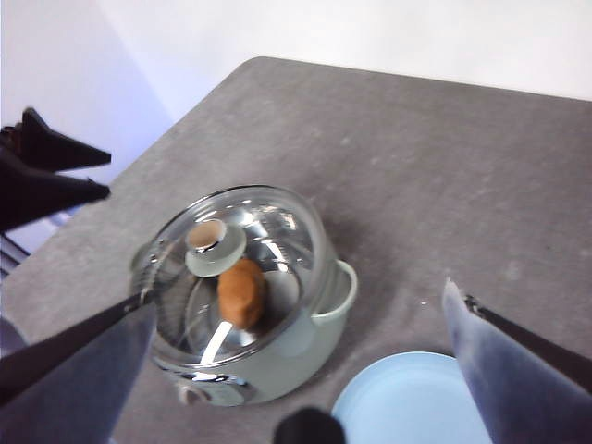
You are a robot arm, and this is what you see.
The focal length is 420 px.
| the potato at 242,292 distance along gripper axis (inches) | 12.0 |
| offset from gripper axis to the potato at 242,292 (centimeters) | left 6.9 / down 18.0 |
